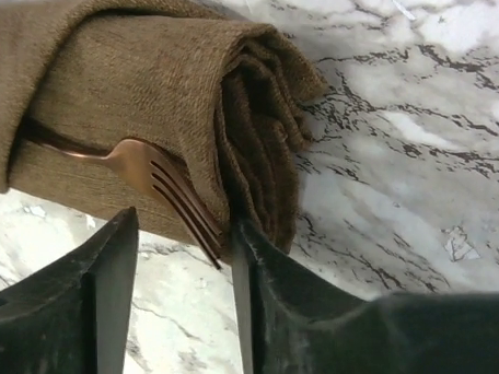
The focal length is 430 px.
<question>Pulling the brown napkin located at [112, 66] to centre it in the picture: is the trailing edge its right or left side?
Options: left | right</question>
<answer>left</answer>
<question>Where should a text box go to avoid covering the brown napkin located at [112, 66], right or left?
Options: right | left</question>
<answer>right</answer>
